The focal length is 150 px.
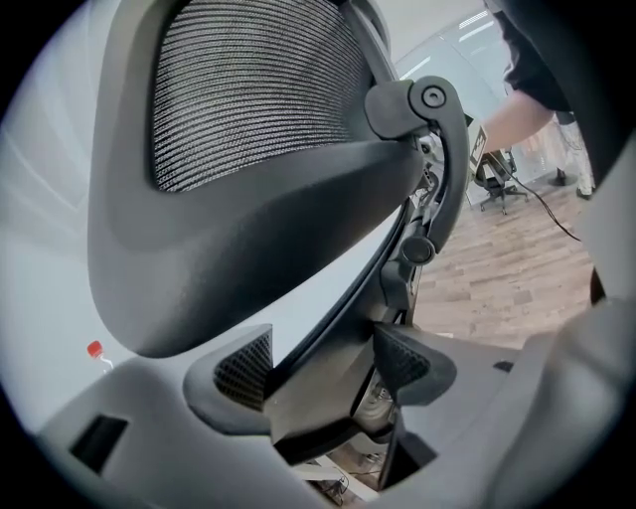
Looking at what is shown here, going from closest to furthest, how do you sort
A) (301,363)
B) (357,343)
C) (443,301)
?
(301,363), (357,343), (443,301)

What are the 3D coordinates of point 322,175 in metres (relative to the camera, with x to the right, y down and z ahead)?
(0.001, -0.047, 0.084)

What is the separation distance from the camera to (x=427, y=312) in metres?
0.967

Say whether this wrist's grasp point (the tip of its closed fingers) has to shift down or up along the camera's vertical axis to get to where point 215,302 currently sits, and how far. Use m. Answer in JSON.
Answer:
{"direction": "up", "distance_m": 0.031}

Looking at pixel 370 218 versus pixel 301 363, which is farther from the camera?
pixel 370 218

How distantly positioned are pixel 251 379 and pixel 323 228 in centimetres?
10.0

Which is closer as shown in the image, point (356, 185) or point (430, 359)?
point (430, 359)

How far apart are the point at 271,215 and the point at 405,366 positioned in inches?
4.42

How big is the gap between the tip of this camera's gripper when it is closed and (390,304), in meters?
0.055

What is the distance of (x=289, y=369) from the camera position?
76 mm

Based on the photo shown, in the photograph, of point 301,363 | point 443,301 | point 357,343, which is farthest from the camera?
point 443,301

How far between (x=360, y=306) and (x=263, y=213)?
0.286 feet

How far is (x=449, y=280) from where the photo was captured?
104.4 centimetres

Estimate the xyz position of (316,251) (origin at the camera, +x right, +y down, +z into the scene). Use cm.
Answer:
(-0.2, -0.1, 8.5)

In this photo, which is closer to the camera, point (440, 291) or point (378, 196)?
point (378, 196)

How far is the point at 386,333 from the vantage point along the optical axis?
0.296ft

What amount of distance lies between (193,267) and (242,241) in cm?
2.5

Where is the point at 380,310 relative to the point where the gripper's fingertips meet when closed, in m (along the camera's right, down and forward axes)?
(0.041, -0.006, 0.004)

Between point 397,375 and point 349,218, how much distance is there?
10.8 cm

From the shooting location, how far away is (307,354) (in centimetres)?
8.1

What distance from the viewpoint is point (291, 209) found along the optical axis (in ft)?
0.246

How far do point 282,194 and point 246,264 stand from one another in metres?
0.039

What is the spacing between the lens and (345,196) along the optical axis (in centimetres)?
9.2

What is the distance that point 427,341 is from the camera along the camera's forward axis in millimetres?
65

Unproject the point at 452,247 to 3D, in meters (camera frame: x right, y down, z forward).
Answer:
(1.433, -0.068, 1.314)

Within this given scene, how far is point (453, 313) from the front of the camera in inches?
31.81

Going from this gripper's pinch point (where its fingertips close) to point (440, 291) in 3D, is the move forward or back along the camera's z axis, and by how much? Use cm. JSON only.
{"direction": "forward", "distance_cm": 91.9}
